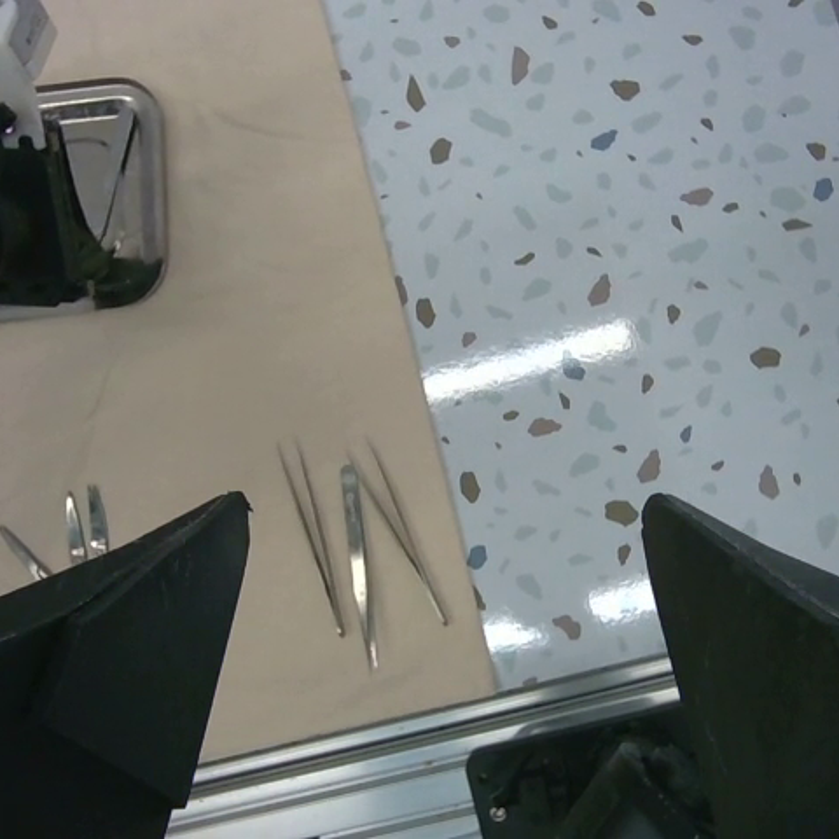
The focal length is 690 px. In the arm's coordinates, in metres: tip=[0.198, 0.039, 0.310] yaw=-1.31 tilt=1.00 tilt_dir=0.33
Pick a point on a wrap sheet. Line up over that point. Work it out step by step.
Wrap sheet: at (271, 339)
Spot straight below the gripper: (497, 514)
Gap right in the image ≈ -0.150 m
Gap up in the image ≈ 0.117 m
Image right, in the arm's axes = (cos(yaw), sin(yaw)) = (cos(-1.31), sin(-1.31)) = (0.258, -0.966)
Image up, in the arm's axes = (-sin(yaw), cos(yaw)) = (0.966, 0.258)
Move = gap right × image right + gap up × image up = -0.150 × (0.258, -0.966) + 0.117 × (0.966, 0.258) = (0.074, 0.175) m
New position = tip + move = (0.198, 0.039) + (0.074, 0.175) = (0.272, 0.214) m
Length of the move = √(0.074² + 0.175²) = 0.190 m
Lined up before the move (within 0.02 m)? 0.190 ≥ 0.02, so no
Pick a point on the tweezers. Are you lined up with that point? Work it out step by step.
Tweezers: at (310, 516)
Spot straight below the gripper: (497, 514)
Gap right in the image ≈ -0.122 m
Gap up in the image ≈ -0.002 m
Image right, in the arm's axes = (cos(yaw), sin(yaw)) = (cos(-1.31), sin(-1.31)) = (0.258, -0.966)
Image up, in the arm's axes = (-sin(yaw), cos(yaw)) = (0.966, 0.258)
Move = gap right × image right + gap up × image up = -0.122 × (0.258, -0.966) + (-0.002) × (0.966, 0.258) = (-0.033, 0.117) m
New position = tip + move = (0.198, 0.039) + (-0.033, 0.117) = (0.165, 0.156) m
Length of the move = √((-0.033)² + 0.117²) = 0.122 m
Lined up (within 0.02 m)? 0.122 ≥ 0.02, so no
